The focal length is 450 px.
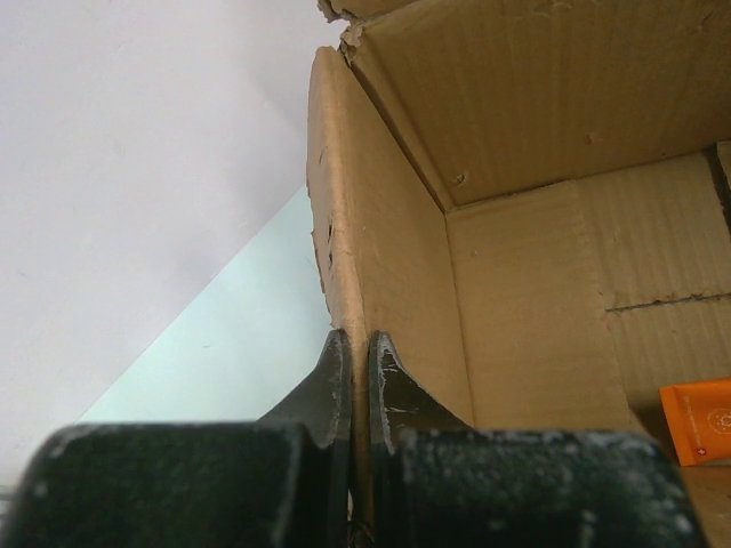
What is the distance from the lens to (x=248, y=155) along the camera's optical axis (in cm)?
48.7

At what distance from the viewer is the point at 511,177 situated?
0.314m

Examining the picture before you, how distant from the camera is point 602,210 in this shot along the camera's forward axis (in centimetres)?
30.9

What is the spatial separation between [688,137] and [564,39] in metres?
0.141

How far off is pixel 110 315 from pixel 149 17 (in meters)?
0.309

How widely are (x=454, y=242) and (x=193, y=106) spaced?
287 mm

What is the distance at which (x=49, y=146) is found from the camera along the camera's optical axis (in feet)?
1.241

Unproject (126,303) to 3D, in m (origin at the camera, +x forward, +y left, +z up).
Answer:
(0.497, 0.269, -0.029)

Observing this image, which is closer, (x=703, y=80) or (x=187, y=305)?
(x=703, y=80)

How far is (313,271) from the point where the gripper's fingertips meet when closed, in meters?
0.300

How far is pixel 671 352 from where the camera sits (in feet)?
0.883

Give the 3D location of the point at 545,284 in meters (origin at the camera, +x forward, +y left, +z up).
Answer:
(0.308, -0.127, -0.005)

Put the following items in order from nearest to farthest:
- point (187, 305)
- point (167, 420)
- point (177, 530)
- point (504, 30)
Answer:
point (177, 530)
point (504, 30)
point (167, 420)
point (187, 305)

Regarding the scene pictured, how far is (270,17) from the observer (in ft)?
1.389

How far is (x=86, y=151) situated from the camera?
0.395 meters

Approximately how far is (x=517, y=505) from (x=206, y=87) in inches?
18.55

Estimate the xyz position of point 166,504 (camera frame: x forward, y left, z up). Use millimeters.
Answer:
(30, 14, -16)

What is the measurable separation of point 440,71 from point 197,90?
295 mm

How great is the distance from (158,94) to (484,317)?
1.149 ft

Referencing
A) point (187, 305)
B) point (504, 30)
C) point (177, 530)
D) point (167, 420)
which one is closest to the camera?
point (177, 530)

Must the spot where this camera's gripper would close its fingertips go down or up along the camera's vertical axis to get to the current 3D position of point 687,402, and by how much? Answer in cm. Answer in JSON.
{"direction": "down", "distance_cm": 5.1}

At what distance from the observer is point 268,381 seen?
41.0 cm

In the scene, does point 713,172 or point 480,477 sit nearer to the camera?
point 480,477

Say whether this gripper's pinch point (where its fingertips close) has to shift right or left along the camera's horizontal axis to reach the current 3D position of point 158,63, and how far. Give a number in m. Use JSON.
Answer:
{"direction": "left", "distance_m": 0.182}

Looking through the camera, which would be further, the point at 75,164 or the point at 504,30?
the point at 75,164

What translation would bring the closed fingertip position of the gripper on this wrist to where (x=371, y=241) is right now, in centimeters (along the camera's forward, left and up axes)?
(3.1, -0.5, 3.2)

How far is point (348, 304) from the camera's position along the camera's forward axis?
13.7cm
